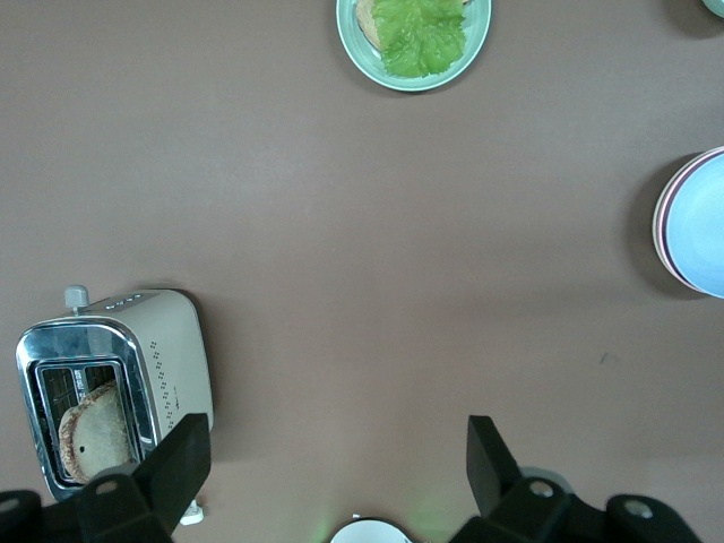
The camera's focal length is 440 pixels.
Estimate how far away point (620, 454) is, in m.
0.677
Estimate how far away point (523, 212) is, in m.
0.622
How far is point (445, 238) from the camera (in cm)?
63.2
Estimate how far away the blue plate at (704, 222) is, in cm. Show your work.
Real size: about 15.5 cm
Opposite edges: (694, 169), (694, 286)
Size in pixels = 286 - 169 = 117 px
Distance = focal length * real size / size in pixels = 440 * 15.5 / 117 = 58.3 cm
